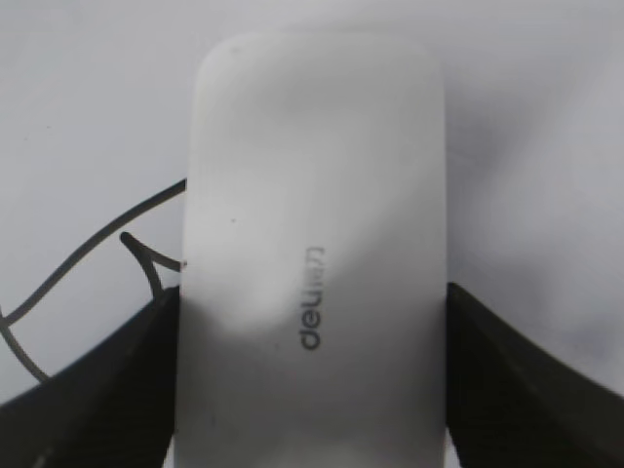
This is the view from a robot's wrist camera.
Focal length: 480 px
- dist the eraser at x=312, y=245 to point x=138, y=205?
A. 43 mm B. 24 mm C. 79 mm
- C
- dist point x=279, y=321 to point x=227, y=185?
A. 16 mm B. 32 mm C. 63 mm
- B
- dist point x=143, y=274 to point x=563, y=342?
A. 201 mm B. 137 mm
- B
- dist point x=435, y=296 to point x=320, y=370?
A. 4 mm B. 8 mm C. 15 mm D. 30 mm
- D
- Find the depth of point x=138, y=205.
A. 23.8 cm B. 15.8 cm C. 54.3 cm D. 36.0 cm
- B
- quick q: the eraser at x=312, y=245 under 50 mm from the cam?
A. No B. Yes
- A
